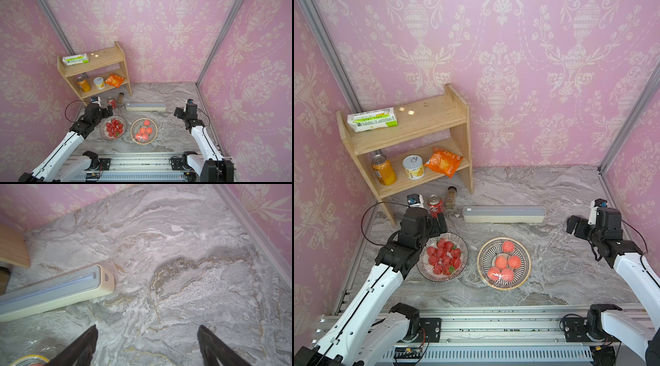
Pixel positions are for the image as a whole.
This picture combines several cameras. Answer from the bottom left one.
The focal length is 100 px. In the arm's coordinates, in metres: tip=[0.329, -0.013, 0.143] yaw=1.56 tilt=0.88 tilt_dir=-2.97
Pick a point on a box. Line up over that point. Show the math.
Box: at (55, 290)
Where the gripper would land: (160, 325)
Offset right in the picture: about -0.226 m
Offset up in the picture: about 0.063 m
Picture right, in the arm's axes = (cos(yaw), sin(yaw)) = (cos(1.56), sin(1.56)) = (0.011, 1.000)
Picture up, in the arm's axes = (-sin(yaw), cos(yaw)) = (-1.000, 0.011)
Move = offset right * picture right + offset up * picture up = -0.226 * (0.011, 1.000) + 0.063 * (-1.000, 0.011) = (-0.065, -0.225) m
New position = tip + move = (0.329, -0.013) + (-0.065, -0.225) = (0.264, -0.238) m
Distance to move = sqrt((-0.065)^2 + (-0.225)^2) = 0.234 m
Lined up before the move (within 0.02 m)? 0.234 >= 0.02, so no
